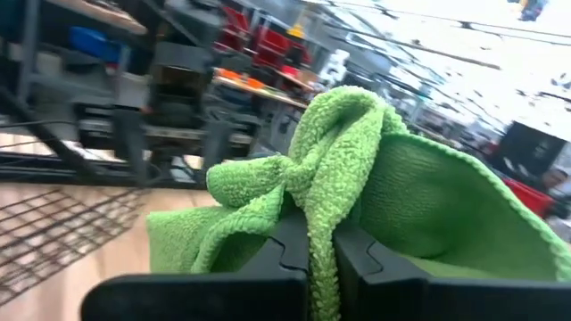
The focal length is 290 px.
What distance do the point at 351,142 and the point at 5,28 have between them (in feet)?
8.72

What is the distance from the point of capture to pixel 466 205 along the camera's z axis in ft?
0.36

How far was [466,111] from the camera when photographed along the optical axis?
4.47m

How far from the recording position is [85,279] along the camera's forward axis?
0.39 meters

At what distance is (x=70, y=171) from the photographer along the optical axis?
535 mm

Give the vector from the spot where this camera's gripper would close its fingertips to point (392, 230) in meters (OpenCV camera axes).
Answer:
(0.033, 0.010, 0.011)

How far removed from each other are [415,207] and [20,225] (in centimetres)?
54.1

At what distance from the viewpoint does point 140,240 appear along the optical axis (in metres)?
0.48

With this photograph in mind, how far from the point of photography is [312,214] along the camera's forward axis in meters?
0.09

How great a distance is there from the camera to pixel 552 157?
3355mm

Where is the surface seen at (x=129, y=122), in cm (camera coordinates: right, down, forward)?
(-15.2, -3.8, 27.6)

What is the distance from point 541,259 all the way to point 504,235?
0.038 feet

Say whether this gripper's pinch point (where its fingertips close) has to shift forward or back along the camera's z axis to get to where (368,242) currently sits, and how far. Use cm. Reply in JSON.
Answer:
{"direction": "back", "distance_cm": 3.7}

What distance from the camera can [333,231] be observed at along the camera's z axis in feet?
0.26

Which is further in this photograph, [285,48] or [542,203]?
[285,48]

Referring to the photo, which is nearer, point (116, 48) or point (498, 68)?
point (116, 48)

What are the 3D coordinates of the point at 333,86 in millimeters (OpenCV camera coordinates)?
(586, -978, 3704)

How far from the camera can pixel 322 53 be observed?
5.19 m

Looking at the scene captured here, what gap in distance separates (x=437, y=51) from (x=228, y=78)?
11.651 feet

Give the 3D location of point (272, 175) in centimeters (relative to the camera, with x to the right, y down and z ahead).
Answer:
(-0.6, 0.5, 10.8)

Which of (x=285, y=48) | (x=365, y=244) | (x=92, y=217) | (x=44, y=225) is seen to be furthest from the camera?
(x=285, y=48)

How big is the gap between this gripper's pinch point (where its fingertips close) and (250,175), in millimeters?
28

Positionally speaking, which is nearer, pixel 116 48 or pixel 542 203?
pixel 542 203

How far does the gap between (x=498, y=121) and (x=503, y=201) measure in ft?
16.81

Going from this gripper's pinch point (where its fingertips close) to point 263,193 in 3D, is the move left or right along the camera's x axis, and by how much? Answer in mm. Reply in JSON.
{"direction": "left", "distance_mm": 20}

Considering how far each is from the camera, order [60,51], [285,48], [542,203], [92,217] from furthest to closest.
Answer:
[285,48], [60,51], [542,203], [92,217]

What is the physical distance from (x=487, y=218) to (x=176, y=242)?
119mm
